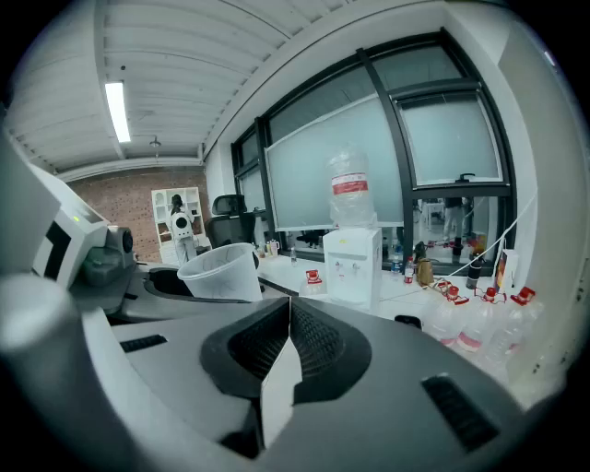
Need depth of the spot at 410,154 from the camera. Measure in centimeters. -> 80 cm
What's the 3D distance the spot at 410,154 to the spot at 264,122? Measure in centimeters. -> 208 cm
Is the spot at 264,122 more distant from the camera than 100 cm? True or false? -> true
